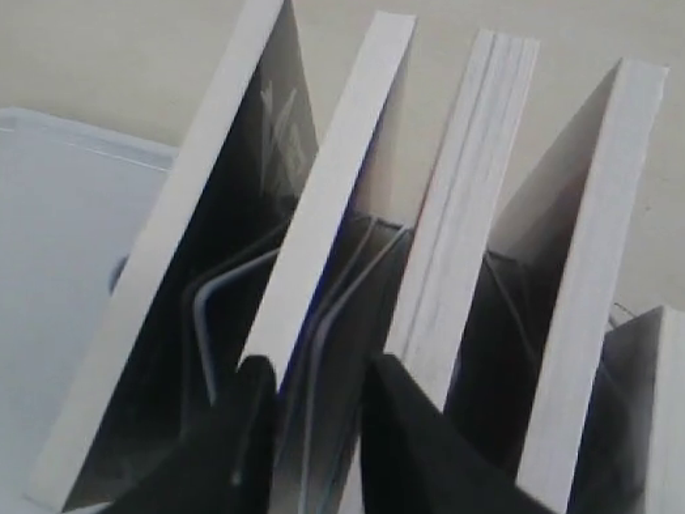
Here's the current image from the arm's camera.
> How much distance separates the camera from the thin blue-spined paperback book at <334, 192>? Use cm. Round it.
15 cm
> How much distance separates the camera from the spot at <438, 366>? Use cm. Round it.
14 cm
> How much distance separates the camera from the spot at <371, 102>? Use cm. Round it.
16 cm
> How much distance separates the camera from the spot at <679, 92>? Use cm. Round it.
39 cm
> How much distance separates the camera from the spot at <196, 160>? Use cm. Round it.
16 cm
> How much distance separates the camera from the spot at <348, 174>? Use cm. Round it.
16 cm
